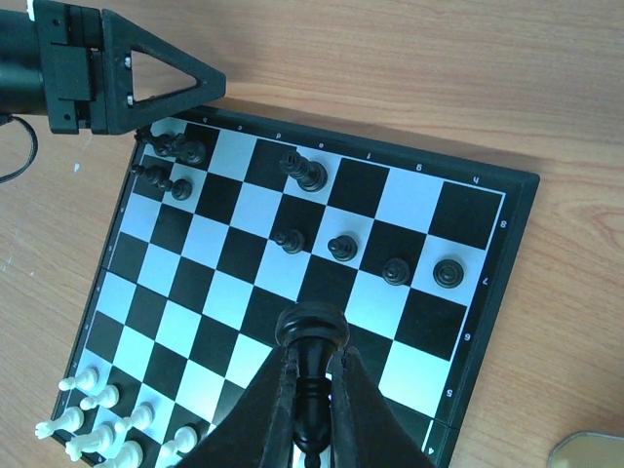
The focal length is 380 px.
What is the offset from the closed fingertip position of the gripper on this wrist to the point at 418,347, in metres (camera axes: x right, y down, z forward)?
(0.058, 0.031, 0.116)

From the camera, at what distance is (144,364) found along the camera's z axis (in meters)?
0.28

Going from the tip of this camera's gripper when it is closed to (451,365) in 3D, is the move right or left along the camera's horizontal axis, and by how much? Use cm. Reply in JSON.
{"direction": "right", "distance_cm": 7.4}

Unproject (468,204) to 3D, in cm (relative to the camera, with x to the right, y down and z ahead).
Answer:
(8.6, -1.5, 21.0)

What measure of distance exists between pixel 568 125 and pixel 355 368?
21.0 cm

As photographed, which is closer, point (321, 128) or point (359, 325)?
point (359, 325)

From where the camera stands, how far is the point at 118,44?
20.9cm

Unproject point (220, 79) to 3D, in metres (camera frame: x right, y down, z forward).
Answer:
(-0.061, -0.103, 0.256)

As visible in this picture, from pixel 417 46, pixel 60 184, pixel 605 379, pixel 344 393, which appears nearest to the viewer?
pixel 344 393

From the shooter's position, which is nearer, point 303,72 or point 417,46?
point 417,46

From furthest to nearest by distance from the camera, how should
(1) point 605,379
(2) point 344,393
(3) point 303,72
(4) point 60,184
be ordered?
(4) point 60,184 > (3) point 303,72 > (1) point 605,379 > (2) point 344,393

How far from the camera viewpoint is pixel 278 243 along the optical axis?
0.784 feet

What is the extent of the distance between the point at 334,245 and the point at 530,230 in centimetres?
11.0

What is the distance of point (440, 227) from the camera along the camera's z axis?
21.4cm

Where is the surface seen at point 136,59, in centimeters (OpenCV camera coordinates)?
(-15.3, -15.1, 33.2)

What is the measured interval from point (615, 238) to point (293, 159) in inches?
6.89

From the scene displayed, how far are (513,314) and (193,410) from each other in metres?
0.21

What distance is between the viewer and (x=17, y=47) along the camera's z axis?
0.19 m

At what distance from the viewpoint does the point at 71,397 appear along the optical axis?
296mm

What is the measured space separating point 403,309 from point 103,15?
23.1 centimetres

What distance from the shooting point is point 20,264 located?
35.7 centimetres

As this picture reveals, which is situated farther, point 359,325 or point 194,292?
point 194,292

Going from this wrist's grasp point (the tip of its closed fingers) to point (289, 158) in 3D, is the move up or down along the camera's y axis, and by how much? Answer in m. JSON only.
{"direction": "up", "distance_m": 0.073}

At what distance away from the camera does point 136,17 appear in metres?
0.34

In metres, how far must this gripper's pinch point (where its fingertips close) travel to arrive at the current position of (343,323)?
0.01

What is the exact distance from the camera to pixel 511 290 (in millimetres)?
213

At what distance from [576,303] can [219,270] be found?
213 mm
